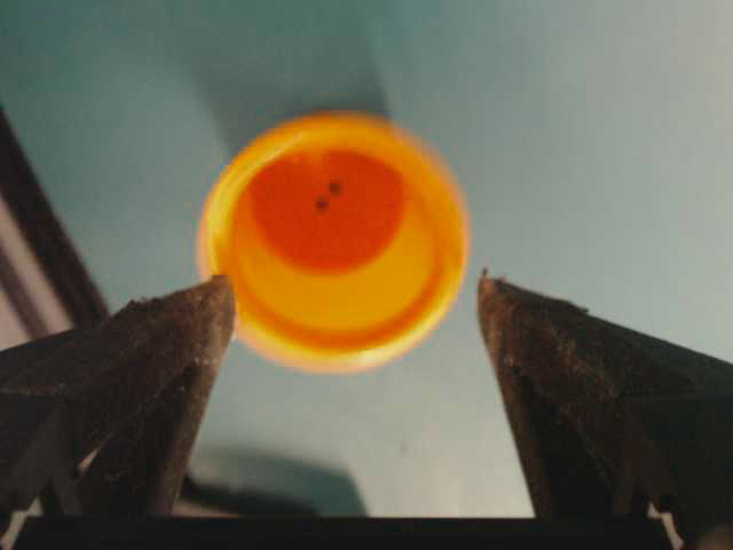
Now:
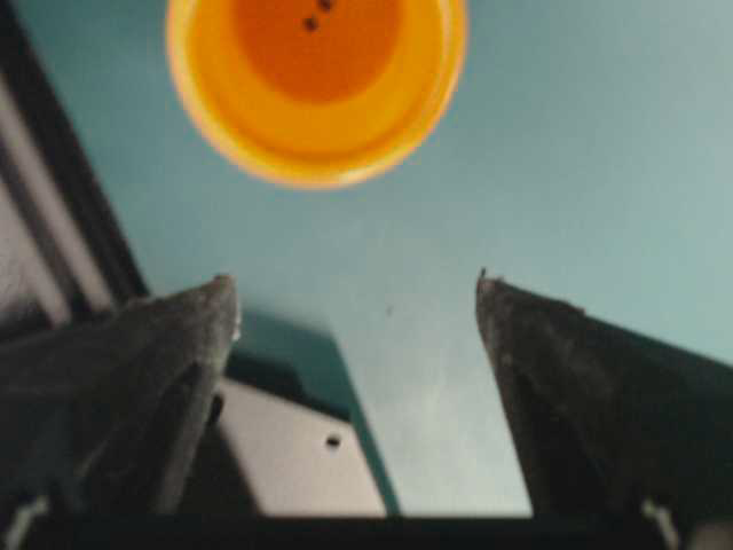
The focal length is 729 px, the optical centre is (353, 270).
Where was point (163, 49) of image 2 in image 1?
[190, 230]
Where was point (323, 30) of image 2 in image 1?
[333, 211]
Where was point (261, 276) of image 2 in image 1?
[281, 425]
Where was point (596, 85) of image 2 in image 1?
[580, 243]
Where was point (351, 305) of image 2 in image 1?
[365, 447]
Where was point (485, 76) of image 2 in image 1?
[480, 240]
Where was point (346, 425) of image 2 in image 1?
out of view
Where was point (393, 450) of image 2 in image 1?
out of view
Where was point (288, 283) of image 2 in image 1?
[306, 430]
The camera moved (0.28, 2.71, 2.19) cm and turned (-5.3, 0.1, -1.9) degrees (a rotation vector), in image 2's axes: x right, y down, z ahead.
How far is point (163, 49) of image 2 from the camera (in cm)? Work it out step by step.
In image 1: (190, 230)
Lens distortion: small
Corrected for the turn = (190, 230) rotated by (5.3, -0.1, 1.9) degrees = (190, 156)
Disparity in y = 156 - 49 = 107 px
Pixels from centre = 156 - 270 = -114 px
Depth = (focal length × move down - pixels from centre × move ahead) / disparity = (729 × 2.71 - (-114) × 2.19) / 107 = (1975.59 - (-249.66)) / 107 = 2225.25 / 107 = 20.8 cm
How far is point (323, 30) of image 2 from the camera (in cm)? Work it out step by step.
In image 1: (333, 211)
Lens distortion: small
Corrected for the turn = (333, 211) rotated by (5.3, -0.1, 1.9) degrees = (335, 142)
Disparity in y = 142 - 30 = 112 px
Pixels from centre = 142 - 270 = -128 px
Depth = (focal length × move down - pixels from centre × move ahead) / disparity = (729 × 2.71 - (-128) × 2.19) / 112 = (1975.59 - (-280.32)) / 112 = 2255.91 / 112 = 20.1 cm
